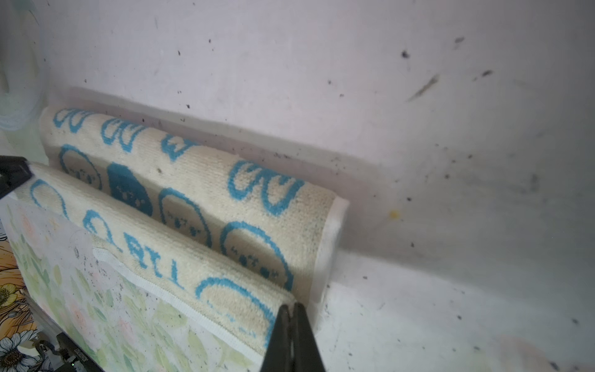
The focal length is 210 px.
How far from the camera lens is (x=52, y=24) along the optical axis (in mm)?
178

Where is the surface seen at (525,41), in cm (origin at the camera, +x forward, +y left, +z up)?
(6.7, -7.5, 4.7)

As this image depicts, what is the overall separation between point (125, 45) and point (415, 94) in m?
0.186

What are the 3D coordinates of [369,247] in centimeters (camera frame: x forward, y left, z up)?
(10.6, -4.0, -2.4)

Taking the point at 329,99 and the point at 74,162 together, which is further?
the point at 74,162

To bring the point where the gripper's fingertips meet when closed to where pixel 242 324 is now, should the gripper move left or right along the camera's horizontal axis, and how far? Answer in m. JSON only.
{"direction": "left", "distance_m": 0.024}

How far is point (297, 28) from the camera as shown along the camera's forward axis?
0.095m

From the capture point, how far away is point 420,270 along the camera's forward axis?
98 millimetres

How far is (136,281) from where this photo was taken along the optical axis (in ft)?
0.728

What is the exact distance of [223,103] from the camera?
12.2 cm

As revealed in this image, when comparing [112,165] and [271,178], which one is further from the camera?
[112,165]

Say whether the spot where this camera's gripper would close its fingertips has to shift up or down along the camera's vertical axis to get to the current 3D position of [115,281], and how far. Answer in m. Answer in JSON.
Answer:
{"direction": "down", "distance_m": 0.047}

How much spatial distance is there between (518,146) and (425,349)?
97 mm

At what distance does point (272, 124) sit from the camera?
11.2 centimetres

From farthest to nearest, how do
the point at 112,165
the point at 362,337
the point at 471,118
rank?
the point at 112,165
the point at 362,337
the point at 471,118

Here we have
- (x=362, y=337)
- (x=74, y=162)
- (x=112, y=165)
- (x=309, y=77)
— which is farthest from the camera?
(x=74, y=162)

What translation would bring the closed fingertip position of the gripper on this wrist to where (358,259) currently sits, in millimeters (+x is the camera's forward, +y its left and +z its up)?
(16, -36, 20)

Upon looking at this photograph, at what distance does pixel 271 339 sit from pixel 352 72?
10.3 centimetres

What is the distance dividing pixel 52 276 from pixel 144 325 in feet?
0.963

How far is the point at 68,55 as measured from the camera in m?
0.180

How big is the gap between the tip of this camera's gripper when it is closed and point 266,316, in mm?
11

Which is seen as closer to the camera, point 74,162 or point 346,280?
point 346,280

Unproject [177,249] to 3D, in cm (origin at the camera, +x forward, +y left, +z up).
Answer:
(11.4, 6.2, -2.7)

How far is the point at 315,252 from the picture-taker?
0.093 metres

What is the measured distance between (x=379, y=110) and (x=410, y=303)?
0.088 metres

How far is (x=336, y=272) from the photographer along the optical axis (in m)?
0.118

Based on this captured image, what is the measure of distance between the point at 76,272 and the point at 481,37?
19.24 inches
